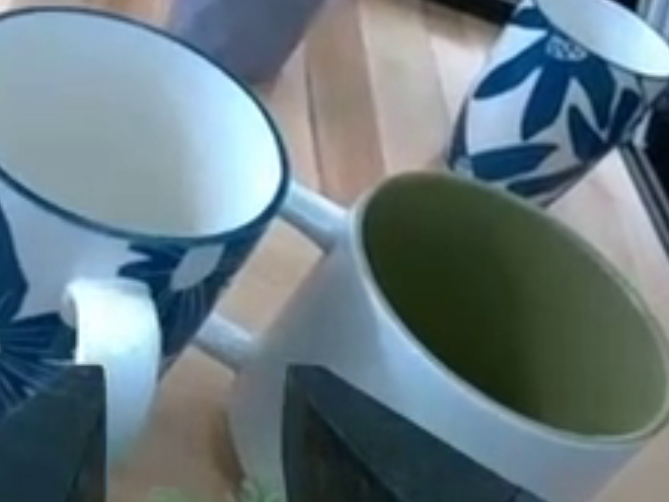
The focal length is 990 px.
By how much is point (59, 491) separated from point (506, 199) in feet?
0.842

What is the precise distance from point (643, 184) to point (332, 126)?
230 mm

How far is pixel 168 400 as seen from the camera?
315 mm

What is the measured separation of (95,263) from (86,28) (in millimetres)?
77

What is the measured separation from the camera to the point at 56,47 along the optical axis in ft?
0.795

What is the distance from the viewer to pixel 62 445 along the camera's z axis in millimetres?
80

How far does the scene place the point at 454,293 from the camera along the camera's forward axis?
335 millimetres

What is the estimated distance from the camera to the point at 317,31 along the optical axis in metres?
0.643

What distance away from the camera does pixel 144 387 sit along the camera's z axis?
19.6 centimetres

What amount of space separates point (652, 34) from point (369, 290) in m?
0.365

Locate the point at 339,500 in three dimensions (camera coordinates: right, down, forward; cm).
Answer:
(0.0, 2.2, 8.8)

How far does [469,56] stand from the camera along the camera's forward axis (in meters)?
0.716

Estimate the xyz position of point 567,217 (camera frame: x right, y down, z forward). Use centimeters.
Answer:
(12.9, -2.0, 61.4)

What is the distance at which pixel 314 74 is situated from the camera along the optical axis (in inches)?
23.69

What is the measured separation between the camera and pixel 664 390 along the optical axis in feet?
0.911

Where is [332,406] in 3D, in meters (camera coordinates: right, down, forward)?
(-0.001, 0.015, 0.096)

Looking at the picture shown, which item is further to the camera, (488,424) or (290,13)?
(290,13)

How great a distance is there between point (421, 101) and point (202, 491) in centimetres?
38.8

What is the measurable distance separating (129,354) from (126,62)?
0.305 ft
